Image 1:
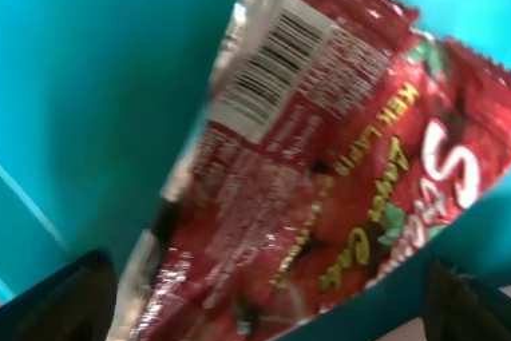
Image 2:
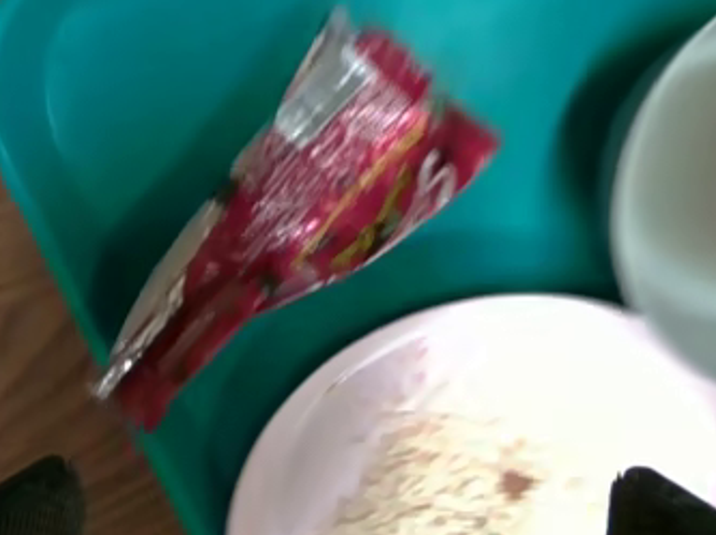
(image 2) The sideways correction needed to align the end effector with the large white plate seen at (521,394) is 2.3 inches right.
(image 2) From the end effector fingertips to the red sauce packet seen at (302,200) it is 4.7 inches.
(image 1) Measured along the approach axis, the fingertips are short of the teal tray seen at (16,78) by 1.5 inches.
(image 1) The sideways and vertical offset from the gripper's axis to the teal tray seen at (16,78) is 2.7 inches left and 1.2 inches up.
